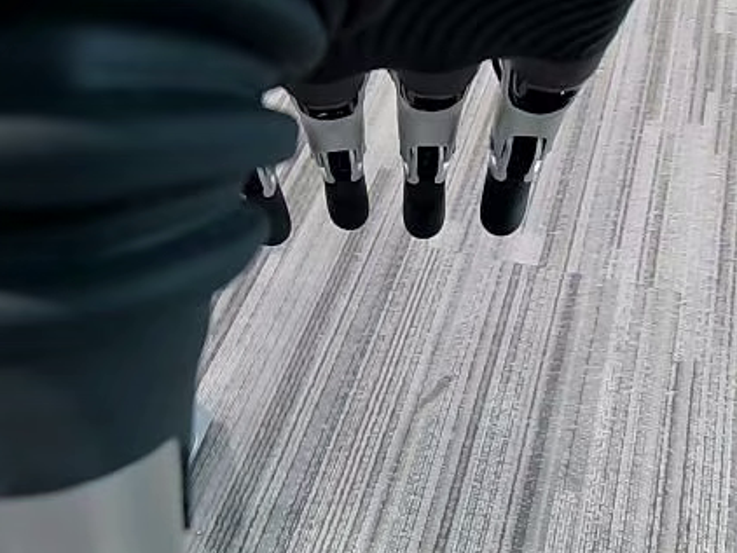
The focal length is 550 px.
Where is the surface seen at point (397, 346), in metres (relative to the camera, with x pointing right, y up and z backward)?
(0.032, -0.078, -0.608)

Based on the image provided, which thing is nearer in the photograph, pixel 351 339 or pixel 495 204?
pixel 495 204

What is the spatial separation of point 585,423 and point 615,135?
1.290 ft

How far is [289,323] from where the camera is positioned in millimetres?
645

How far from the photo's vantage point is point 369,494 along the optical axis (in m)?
0.53

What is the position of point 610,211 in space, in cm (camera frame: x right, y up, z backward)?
(29.2, 7.8, -66.0)

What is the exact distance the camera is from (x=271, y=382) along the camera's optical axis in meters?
0.61

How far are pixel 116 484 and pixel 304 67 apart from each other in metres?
0.05

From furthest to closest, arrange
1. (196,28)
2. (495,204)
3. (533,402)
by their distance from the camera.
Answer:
1. (533,402)
2. (495,204)
3. (196,28)

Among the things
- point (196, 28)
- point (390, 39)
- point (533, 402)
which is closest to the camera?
point (196, 28)

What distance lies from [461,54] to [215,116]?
0.146 feet

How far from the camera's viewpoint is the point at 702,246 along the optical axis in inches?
24.28

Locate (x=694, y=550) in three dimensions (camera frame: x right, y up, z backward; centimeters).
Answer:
(29.2, -24.6, -47.1)

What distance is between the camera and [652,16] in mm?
817

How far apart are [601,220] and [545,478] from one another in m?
0.32

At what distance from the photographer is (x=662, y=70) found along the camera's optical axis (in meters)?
0.76

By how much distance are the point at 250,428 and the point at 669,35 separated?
2.557 ft

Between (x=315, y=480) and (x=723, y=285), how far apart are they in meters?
0.49

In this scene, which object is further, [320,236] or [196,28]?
[320,236]

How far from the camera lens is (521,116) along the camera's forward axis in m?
0.13

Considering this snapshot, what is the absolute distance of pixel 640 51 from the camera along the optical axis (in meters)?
0.79

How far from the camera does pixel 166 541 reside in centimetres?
7.5

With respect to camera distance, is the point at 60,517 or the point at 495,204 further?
the point at 495,204
